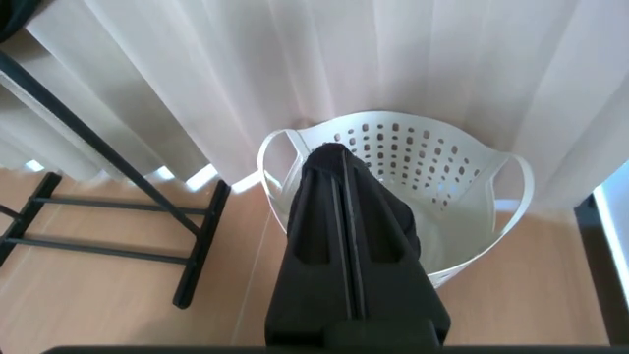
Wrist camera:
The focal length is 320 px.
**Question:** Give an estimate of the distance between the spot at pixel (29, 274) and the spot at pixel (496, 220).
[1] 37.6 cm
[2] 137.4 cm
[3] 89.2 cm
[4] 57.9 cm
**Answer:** [2] 137.4 cm

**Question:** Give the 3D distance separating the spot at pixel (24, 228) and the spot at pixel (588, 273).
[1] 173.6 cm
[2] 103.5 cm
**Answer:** [1] 173.6 cm

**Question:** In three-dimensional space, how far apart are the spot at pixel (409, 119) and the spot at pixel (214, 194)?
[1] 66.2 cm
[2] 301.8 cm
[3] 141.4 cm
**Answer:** [1] 66.2 cm

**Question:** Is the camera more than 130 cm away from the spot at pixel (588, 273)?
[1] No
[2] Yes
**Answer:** [1] No

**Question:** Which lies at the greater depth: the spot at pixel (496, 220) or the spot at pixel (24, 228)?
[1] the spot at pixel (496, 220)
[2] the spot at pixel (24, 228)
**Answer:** [2] the spot at pixel (24, 228)

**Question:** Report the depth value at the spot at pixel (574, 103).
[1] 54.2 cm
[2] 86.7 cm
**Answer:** [1] 54.2 cm

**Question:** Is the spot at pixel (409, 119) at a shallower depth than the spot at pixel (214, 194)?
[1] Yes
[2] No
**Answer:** [1] Yes

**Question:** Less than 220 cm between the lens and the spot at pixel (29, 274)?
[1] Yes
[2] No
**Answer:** [1] Yes

